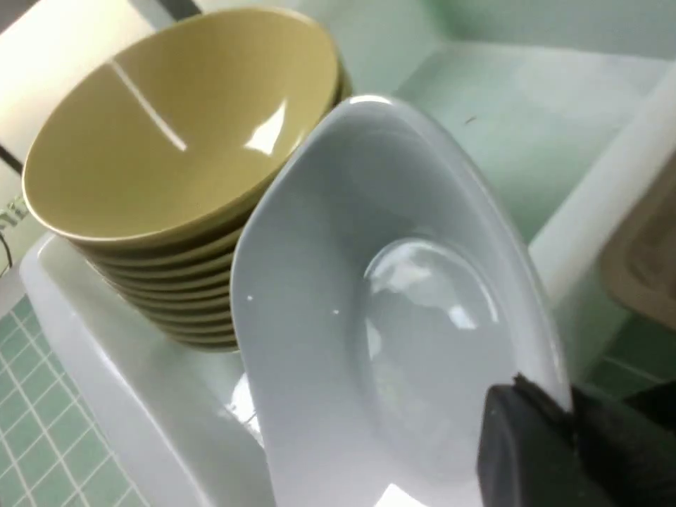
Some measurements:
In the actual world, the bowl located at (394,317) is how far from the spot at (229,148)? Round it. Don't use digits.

thirty-one centimetres

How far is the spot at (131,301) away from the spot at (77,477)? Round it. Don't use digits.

twenty-three centimetres

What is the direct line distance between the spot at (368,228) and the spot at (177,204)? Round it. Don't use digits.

thirty-one centimetres

